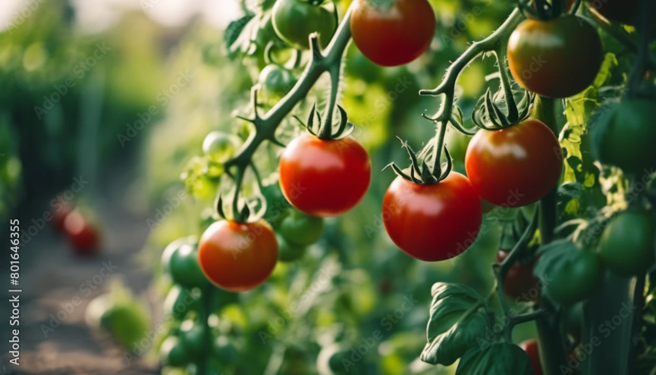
Weighing the green stem @ (290, 100) against the spot at (566, 268) for camera distance, the nearer is the spot at (566, 268).
Looking through the camera, the green leaf @ (453, 323) is about 62.0 cm away.
The actual distance between the tomato calyx @ (327, 125) and the spot at (500, 128) is close to 12.6 cm.
